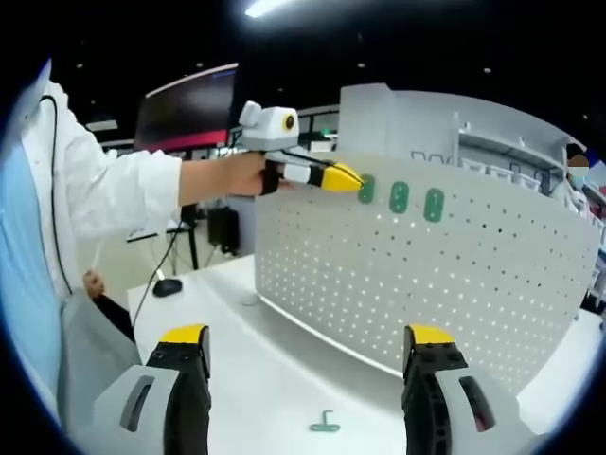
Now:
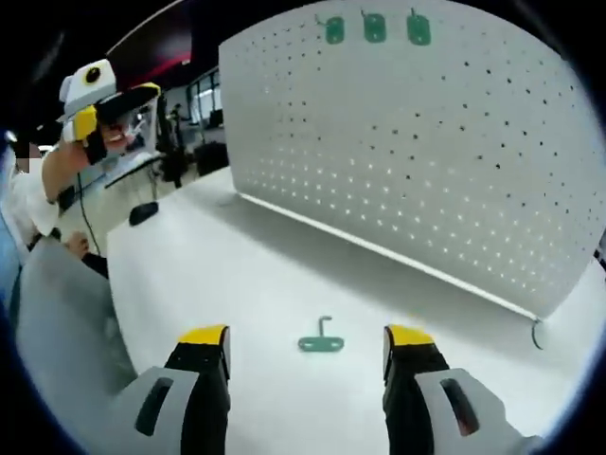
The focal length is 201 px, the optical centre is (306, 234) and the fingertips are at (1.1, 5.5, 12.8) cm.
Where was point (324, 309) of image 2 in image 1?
[328, 406]
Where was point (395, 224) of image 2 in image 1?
[390, 339]
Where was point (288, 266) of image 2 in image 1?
[299, 371]
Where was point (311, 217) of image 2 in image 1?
[322, 332]
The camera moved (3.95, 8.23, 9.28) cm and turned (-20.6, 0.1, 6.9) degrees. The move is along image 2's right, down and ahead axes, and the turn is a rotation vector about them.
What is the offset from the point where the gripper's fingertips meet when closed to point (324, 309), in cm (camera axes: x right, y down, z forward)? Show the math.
In image 1: (328, 406)
Lens distortion: too large to triangulate
Depth ~ 22.2 cm
Right of the camera ~ 2.1 cm
Down from the camera ~ 8.6 cm
From the fingertips = (right, down, depth) - fingertips = (2.1, 8.6, 22.2) - (1.1, 5.5, 12.8) = (1.0, 3.1, 9.4) cm
Between the fingers? no
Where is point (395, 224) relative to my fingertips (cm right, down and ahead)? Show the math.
In image 1: (390, 339)
Lens distortion: too large to triangulate
Depth ~ 25.5 cm
Right of the camera ~ 12.1 cm
Down from the camera ~ -1.4 cm
From the fingertips = (right, down, depth) - fingertips = (12.1, -1.4, 25.5) - (1.1, 5.5, 12.8) = (11.0, -6.9, 12.7) cm
Between the fingers? no
